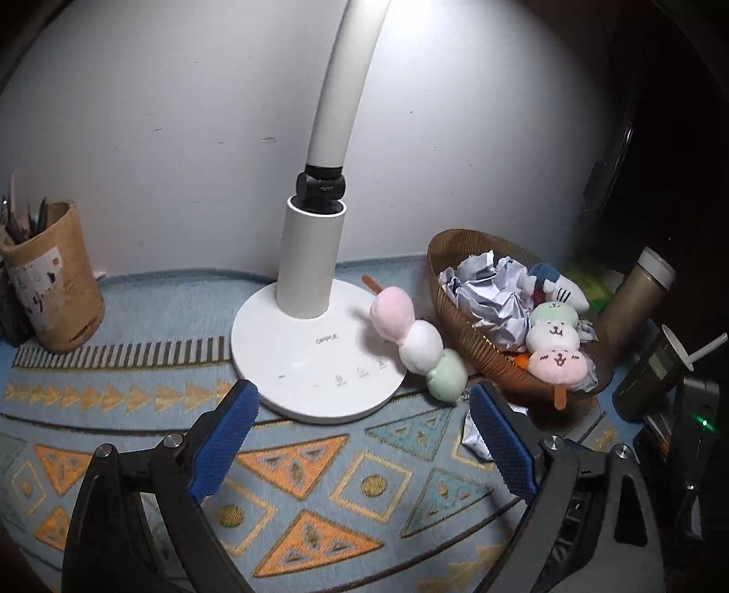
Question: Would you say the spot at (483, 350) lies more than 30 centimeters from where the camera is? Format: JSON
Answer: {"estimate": false}

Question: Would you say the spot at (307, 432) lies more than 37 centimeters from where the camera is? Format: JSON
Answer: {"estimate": false}

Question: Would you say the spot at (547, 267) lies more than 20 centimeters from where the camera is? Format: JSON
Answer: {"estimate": true}

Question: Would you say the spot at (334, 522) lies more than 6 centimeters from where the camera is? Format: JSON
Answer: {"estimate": true}

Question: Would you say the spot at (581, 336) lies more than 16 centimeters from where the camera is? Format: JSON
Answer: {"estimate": true}

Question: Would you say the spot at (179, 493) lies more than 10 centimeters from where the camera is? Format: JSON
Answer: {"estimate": false}

